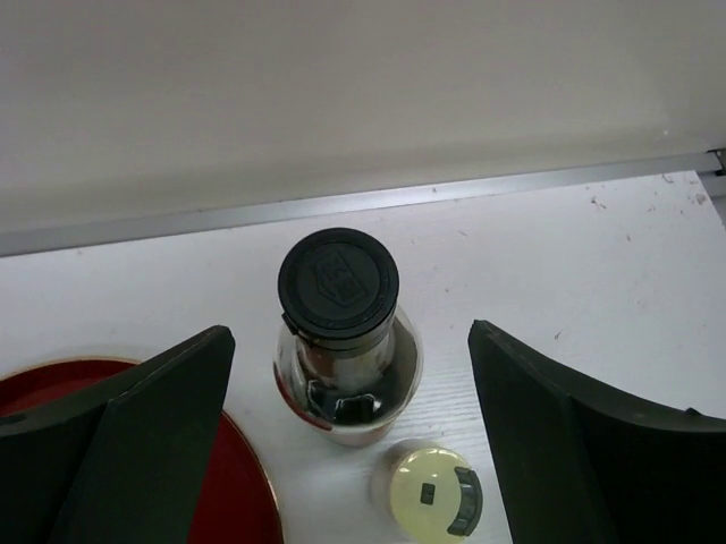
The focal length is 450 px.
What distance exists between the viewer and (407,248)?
394mm

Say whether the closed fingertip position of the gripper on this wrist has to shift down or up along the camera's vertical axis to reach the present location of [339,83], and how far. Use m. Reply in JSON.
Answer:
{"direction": "up", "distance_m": 0.150}

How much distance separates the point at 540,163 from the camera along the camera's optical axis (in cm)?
43.5

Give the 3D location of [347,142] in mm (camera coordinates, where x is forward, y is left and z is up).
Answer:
(368, 14, 110)

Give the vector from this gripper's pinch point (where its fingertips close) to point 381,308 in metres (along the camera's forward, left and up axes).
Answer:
(-0.037, -0.009, 0.011)

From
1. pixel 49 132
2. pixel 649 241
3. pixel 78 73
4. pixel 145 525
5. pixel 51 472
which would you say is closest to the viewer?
pixel 51 472

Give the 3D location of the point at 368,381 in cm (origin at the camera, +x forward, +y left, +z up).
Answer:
(16.8, -0.1, -4.0)

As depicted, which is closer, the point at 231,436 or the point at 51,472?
the point at 51,472

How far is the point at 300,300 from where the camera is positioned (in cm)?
11.1

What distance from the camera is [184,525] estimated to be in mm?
110

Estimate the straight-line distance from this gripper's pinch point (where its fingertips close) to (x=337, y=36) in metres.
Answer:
0.20

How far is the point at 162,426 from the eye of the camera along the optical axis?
0.10m

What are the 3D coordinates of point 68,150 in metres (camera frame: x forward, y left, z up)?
(0.331, 0.223, 0.095)

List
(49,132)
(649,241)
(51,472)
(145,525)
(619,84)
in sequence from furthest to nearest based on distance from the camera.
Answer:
(649,241), (619,84), (49,132), (145,525), (51,472)

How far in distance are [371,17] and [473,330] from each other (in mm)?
202

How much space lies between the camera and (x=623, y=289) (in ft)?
1.25

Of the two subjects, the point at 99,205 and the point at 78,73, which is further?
the point at 99,205

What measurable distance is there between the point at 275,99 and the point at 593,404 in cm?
29.1

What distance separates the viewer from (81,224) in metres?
0.41

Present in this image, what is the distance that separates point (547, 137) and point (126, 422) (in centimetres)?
40.2

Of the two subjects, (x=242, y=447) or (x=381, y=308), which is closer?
(x=381, y=308)

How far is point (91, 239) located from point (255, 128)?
0.19 m

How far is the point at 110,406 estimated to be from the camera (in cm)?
8.2

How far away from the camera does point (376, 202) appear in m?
0.42

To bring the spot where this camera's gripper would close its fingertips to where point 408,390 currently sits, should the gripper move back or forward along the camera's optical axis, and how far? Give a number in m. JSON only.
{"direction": "forward", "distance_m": 0.043}

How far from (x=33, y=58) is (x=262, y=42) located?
0.13 metres

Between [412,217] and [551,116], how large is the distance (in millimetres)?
141
